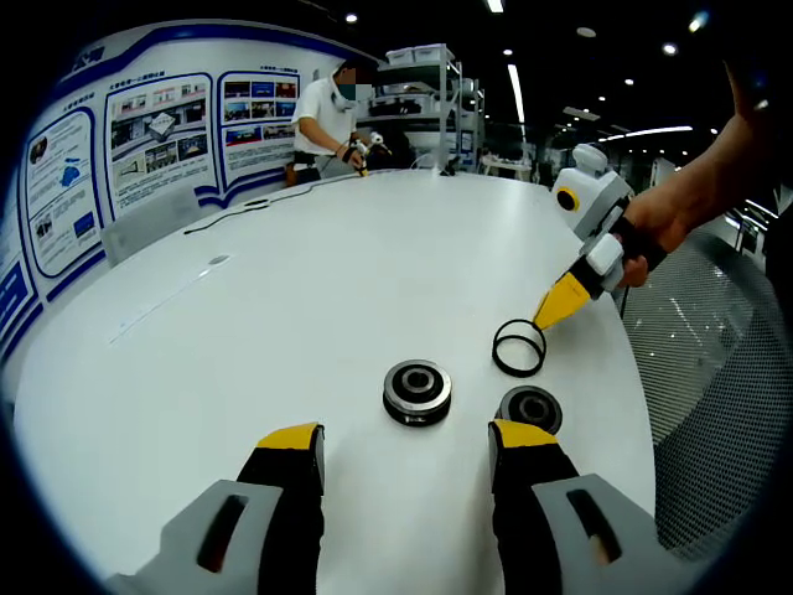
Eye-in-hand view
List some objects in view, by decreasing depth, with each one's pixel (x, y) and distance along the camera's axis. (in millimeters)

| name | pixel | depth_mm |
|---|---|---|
| white storage box | [411, 87] | 2698 |
| white storage box | [467, 118] | 2666 |
| white storage box | [420, 141] | 2336 |
| white storage box | [425, 102] | 1901 |
| metal bearing | [418, 392] | 148 |
| metal bearing | [530, 404] | 136 |

